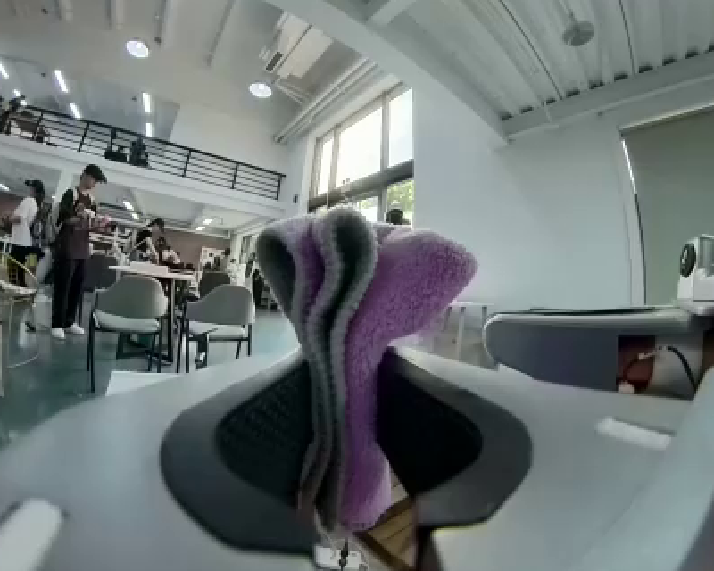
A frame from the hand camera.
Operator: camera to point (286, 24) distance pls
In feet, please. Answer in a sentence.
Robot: The range from the camera to point (286, 24) is 10.8 feet.
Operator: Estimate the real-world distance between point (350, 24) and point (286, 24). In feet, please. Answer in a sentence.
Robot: distance from point (350, 24) to point (286, 24) is roughly 13.0 feet
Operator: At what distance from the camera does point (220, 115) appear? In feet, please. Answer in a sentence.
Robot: Point (220, 115) is at a depth of 17.9 feet.
